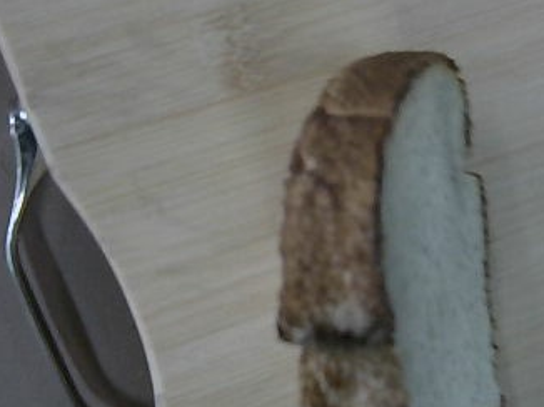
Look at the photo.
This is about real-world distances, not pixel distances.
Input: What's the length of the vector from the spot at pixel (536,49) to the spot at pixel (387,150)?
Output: around 9.4 centimeters
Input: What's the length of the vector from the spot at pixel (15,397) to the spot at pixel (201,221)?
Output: around 7.1 centimeters
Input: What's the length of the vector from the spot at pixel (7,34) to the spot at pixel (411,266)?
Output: around 9.7 centimeters
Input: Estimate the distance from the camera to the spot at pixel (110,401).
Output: around 21.1 centimeters
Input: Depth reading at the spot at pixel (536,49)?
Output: around 18.7 centimeters
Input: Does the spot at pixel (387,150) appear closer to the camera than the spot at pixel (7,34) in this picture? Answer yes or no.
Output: yes
